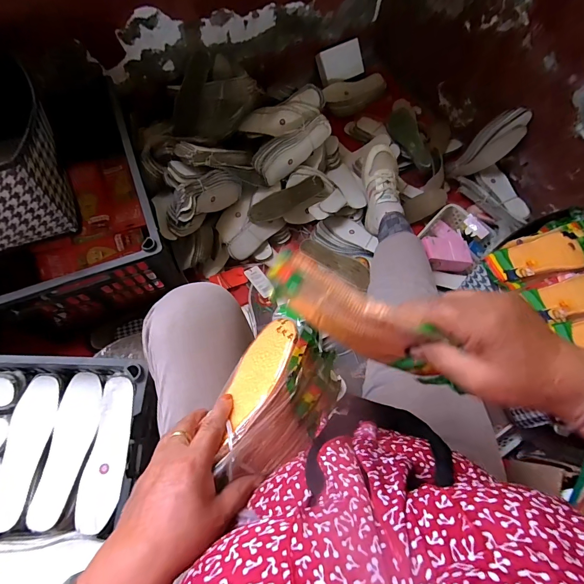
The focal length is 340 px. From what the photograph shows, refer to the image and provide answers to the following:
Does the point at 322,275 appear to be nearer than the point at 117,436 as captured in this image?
Yes

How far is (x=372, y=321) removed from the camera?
26.5 cm

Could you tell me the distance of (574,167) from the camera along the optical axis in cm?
88.7

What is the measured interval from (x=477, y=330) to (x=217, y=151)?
0.79 m

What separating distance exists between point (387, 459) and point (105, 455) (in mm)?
468

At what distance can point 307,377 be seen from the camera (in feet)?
1.20

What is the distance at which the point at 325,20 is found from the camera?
3.501 feet

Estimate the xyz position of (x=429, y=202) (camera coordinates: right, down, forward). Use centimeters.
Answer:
(38.3, -24.9, 94.4)

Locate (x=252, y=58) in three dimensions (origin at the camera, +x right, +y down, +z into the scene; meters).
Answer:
(-0.117, -0.701, 1.019)

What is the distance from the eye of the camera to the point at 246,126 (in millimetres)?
969

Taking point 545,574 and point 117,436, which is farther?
point 117,436

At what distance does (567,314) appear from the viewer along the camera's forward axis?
535mm

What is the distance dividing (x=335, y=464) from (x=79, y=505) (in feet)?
1.53

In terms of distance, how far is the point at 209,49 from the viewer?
0.91m

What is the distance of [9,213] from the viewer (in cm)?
53.7

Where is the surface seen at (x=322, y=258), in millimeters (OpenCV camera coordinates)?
(83, -92, 929)

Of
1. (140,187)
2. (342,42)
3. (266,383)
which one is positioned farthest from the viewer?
(342,42)

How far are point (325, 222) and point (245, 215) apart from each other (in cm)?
22.4

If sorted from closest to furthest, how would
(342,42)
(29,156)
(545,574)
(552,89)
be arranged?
(545,574)
(29,156)
(552,89)
(342,42)

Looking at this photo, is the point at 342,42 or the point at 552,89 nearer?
the point at 552,89

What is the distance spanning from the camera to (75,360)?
1.828 feet

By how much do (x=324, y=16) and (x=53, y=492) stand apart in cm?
136.5

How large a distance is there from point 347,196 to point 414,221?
0.21 meters
